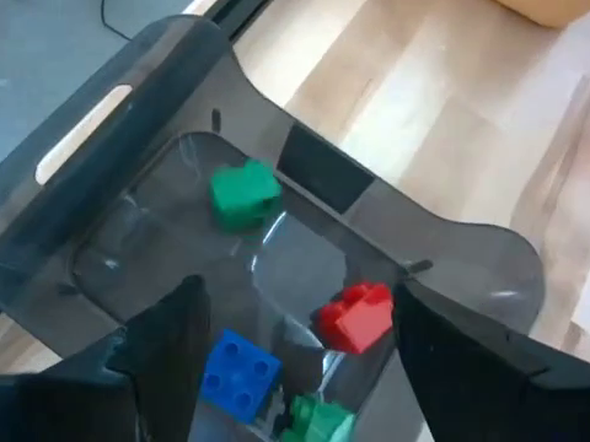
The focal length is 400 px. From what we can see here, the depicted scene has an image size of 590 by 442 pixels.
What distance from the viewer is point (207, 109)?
8.93 inches

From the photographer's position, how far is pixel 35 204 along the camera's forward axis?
160mm

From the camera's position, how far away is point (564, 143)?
28.9 cm

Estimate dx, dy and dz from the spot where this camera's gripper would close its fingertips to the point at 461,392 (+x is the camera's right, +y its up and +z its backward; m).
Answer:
(0.029, -0.012, 0.034)

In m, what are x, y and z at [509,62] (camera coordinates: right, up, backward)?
(0.156, 0.116, -0.302)

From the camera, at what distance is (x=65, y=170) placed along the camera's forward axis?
167mm

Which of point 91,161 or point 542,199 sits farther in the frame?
point 542,199

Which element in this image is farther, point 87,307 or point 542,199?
point 542,199

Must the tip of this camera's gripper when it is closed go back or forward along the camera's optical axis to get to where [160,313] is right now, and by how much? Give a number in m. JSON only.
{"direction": "back", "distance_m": 0.031}

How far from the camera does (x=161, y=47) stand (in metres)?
0.170

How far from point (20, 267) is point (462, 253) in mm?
196

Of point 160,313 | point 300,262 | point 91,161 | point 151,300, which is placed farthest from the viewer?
point 300,262

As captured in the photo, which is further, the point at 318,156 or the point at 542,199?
the point at 542,199

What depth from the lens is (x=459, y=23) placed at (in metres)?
0.305

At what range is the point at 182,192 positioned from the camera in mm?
229

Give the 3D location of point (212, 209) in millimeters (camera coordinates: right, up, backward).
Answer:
(-48, 7, -229)

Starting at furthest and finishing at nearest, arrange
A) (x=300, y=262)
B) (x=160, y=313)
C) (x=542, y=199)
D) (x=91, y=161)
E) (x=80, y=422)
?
(x=542, y=199) > (x=300, y=262) > (x=91, y=161) > (x=160, y=313) > (x=80, y=422)

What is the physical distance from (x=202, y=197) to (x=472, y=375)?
0.185 m

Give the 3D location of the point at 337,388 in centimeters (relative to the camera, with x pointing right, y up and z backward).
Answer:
(2.2, -9.0, -21.4)

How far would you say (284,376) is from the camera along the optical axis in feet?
0.690

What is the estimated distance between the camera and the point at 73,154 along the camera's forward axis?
167 mm

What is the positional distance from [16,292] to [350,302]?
14.3 cm

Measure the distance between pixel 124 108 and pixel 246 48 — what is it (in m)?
0.119

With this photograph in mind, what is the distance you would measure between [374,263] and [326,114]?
0.331 ft

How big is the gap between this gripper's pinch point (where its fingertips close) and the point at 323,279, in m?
0.122

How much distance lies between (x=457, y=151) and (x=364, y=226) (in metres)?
0.093

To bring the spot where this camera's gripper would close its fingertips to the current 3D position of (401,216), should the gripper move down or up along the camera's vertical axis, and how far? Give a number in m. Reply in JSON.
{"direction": "up", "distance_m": 0.022}
